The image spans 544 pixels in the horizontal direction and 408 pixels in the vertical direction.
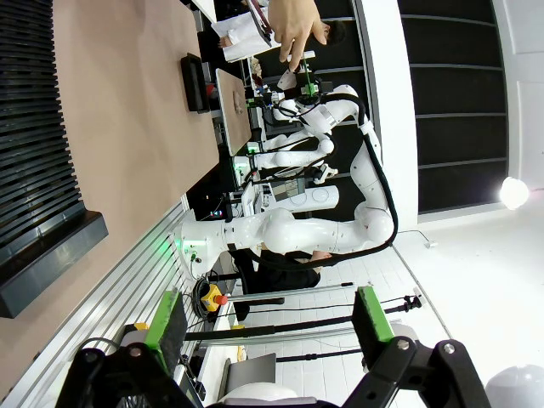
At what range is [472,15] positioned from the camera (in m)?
3.692

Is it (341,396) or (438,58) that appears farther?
(438,58)

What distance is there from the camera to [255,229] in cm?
103.4

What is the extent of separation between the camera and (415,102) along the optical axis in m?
4.444

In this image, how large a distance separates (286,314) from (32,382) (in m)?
3.300

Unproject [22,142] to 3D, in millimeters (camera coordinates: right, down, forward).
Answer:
(-246, -65, 227)

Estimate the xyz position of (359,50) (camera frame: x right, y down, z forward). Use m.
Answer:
(1.383, -2.473, 4.248)

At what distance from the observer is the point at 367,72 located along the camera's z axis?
4346mm

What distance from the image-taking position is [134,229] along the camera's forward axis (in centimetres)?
49.0

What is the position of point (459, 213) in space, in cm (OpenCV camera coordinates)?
(351.1, 9.6, 501.9)

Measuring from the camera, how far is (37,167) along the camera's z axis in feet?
0.824

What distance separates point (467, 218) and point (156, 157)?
5.773 m

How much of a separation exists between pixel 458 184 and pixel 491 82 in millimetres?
2024

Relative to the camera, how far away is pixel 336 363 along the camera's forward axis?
281.1 centimetres

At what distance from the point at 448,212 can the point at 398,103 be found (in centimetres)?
226.0

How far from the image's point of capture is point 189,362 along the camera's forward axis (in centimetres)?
87.4

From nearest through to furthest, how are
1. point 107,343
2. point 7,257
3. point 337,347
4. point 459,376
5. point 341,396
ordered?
point 459,376 → point 7,257 → point 107,343 → point 341,396 → point 337,347

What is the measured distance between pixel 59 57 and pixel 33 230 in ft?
0.776

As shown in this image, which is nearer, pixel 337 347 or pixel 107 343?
pixel 107 343

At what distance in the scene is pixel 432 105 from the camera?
443.8 centimetres

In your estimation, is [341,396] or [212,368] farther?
[341,396]

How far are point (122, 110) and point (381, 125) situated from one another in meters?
4.624

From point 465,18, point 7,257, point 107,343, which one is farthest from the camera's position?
point 465,18
